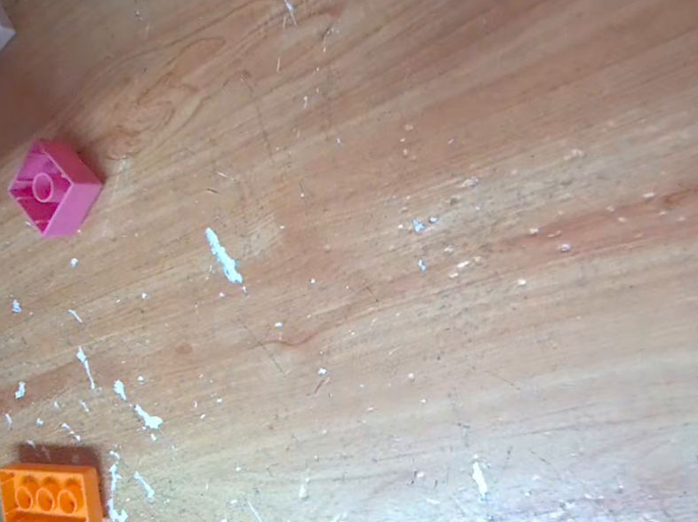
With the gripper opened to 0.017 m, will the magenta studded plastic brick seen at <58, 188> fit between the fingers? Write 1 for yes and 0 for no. 0
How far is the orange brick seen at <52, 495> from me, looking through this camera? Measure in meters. Roughly 0.318 m from the viewpoint.
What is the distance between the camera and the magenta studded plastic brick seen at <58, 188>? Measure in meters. I'd estimate 0.286 m.
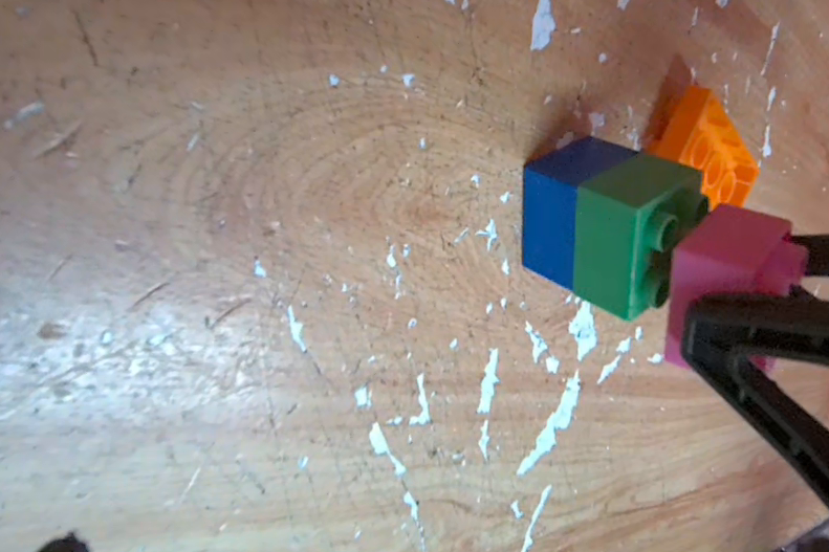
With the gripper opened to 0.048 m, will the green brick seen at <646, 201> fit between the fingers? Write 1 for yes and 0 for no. 1
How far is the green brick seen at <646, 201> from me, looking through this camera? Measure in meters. Roughly 0.178 m from the viewpoint.
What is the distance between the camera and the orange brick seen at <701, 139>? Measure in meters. I'd estimate 0.245 m.
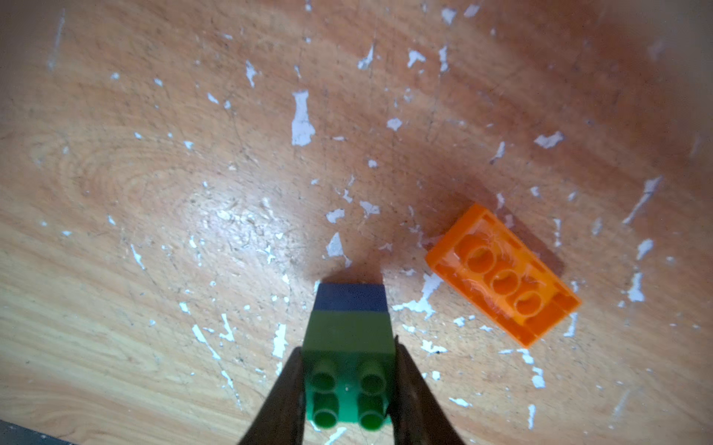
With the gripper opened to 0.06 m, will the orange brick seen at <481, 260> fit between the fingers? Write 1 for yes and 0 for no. 1
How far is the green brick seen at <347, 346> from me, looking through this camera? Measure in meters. Roughly 0.083 m from the viewpoint.
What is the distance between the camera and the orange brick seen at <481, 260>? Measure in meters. I'd estimate 0.108 m.
